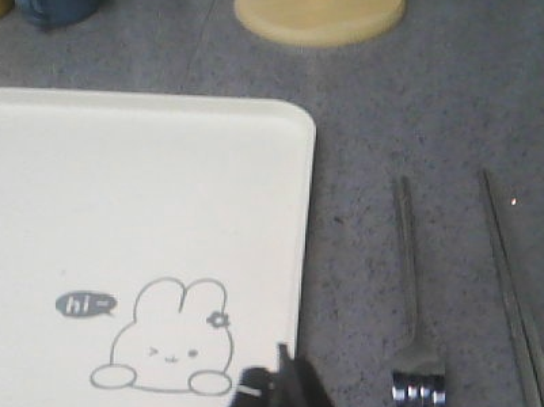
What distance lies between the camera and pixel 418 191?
0.41 m

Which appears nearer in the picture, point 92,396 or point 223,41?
point 92,396

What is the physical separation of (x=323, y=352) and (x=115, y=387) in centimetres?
10.1

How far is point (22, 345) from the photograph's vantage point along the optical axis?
13.08 inches

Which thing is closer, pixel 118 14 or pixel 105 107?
pixel 105 107

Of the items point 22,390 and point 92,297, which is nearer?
point 22,390

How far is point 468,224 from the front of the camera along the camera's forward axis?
39.1 centimetres

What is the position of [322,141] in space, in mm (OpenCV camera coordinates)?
(34, -42, 453)

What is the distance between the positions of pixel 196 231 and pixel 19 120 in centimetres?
17.6

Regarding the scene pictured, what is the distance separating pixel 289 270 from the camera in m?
0.36

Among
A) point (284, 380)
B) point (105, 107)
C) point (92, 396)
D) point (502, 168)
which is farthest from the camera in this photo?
point (105, 107)

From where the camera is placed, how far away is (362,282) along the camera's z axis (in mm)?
360

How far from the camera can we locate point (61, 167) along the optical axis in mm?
434

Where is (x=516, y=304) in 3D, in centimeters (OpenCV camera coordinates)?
(12.6, 5.2, 34.5)

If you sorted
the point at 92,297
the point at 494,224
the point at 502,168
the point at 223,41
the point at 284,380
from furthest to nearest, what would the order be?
the point at 223,41 > the point at 502,168 > the point at 494,224 > the point at 92,297 > the point at 284,380

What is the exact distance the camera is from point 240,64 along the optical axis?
53.1 centimetres

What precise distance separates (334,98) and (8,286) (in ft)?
0.85

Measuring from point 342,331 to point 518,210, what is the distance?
140 millimetres

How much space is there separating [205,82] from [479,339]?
0.29 metres

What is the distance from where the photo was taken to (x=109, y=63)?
53.7cm

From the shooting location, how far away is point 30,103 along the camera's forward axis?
485 millimetres

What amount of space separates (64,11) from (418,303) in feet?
1.32

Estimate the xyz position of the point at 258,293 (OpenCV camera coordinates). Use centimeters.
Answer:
(-0.7, 4.8, 35.3)
